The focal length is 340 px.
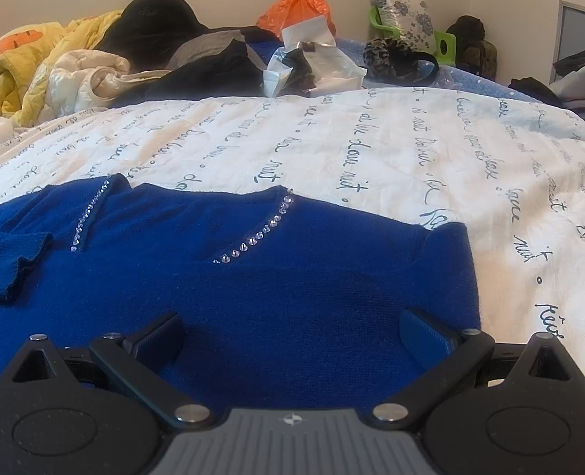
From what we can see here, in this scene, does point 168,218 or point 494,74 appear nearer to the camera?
point 168,218

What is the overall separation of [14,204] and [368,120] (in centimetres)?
42.9

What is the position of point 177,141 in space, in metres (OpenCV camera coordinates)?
(-0.136, -0.113, 0.371)

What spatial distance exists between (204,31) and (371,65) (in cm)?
52.3

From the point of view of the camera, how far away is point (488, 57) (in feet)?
6.263

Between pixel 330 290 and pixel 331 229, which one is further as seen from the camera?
pixel 331 229

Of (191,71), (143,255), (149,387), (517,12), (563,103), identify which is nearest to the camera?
(149,387)

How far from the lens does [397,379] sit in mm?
116

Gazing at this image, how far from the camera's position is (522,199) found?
0.755 ft

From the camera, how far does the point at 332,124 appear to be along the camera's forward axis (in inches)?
15.08

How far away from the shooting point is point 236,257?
200 millimetres

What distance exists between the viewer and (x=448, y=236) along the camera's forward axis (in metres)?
0.187

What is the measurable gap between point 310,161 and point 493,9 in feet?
8.807

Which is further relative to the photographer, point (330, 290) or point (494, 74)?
point (494, 74)

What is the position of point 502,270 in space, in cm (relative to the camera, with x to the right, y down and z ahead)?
(12.7, 2.0, 17.5)

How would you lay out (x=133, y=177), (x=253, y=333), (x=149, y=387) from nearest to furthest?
1. (x=149, y=387)
2. (x=253, y=333)
3. (x=133, y=177)

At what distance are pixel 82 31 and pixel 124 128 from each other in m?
0.564

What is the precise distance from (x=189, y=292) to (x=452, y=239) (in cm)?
15.2

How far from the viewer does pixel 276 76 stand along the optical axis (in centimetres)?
59.3

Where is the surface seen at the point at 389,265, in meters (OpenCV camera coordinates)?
(0.054, 0.016, 0.184)

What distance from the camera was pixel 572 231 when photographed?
0.199 metres

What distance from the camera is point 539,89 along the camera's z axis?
1.124m

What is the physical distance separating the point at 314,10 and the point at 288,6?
11.5 cm
